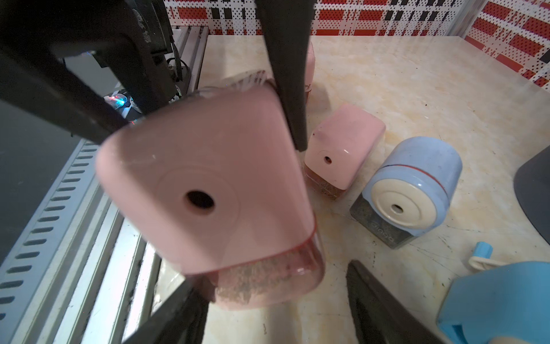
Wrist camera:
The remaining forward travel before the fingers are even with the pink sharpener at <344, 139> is 11.0cm.
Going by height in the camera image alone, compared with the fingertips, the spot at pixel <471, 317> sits lower.
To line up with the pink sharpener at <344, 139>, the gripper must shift right.
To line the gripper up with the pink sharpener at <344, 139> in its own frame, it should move 6.1cm to the right and 3.1cm up.
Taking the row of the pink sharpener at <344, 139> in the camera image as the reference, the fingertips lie below it.
